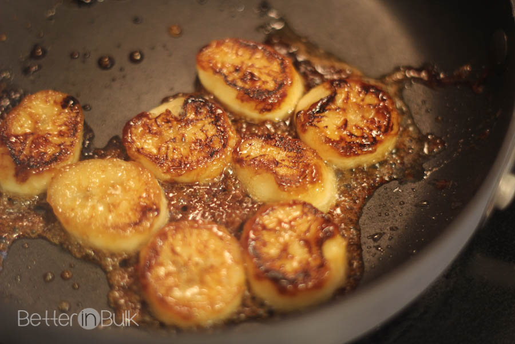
dist pixel (202, 231) to the round banana slice at (109, 204): 2.8 cm
viewer distance to the round banana slice at (109, 204): 20.4 cm
viewer distance to pixel (114, 13): 25.3 cm
lens-to-pixel (293, 117) distance: 22.8 cm
